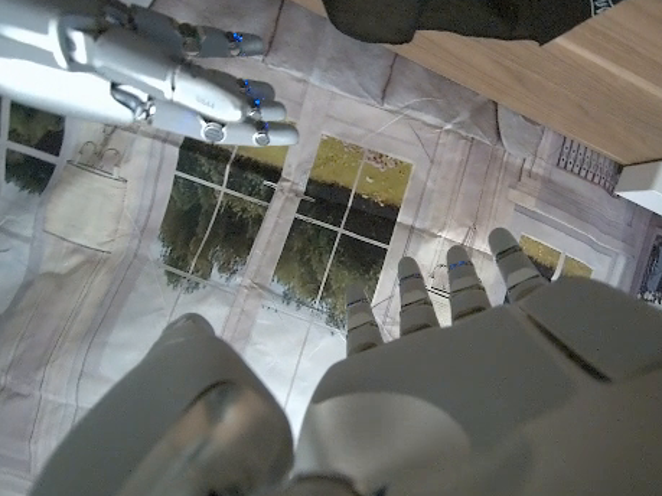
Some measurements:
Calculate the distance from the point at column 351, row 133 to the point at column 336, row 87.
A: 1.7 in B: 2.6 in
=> B: 2.6 in
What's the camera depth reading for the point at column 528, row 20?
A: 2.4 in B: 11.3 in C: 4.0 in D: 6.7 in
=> B: 11.3 in
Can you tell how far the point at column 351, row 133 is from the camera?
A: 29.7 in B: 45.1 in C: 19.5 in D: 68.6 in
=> C: 19.5 in
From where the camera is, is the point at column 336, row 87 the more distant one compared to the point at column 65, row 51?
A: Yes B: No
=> A: Yes
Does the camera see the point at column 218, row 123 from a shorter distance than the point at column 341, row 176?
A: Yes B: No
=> A: Yes
